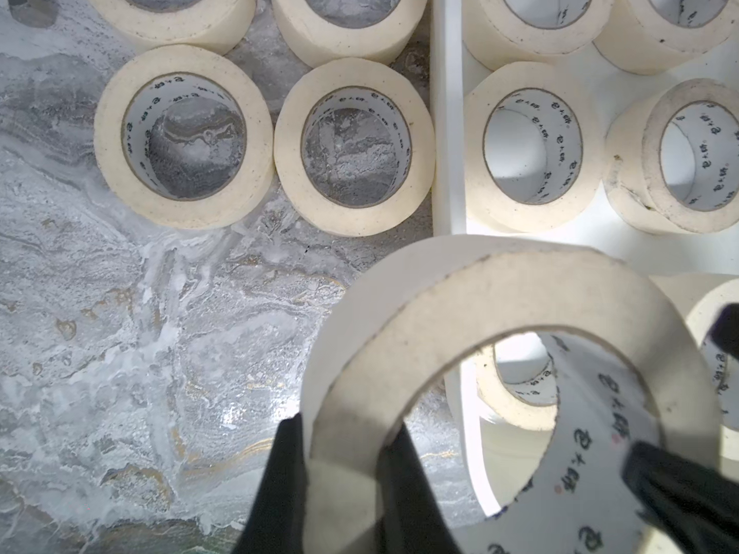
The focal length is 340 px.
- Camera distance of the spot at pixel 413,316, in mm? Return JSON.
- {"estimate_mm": 76}
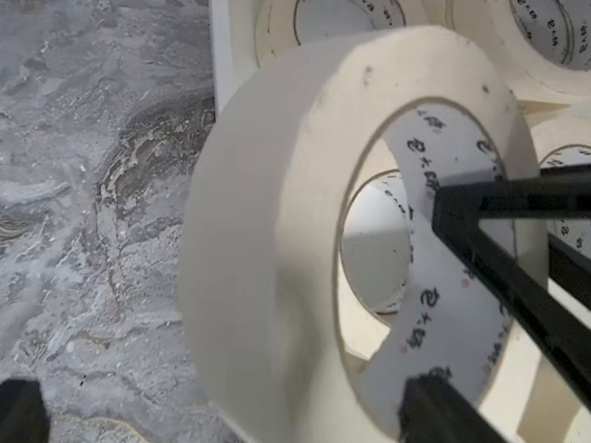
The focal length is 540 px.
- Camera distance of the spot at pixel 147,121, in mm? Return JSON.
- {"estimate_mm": 341}
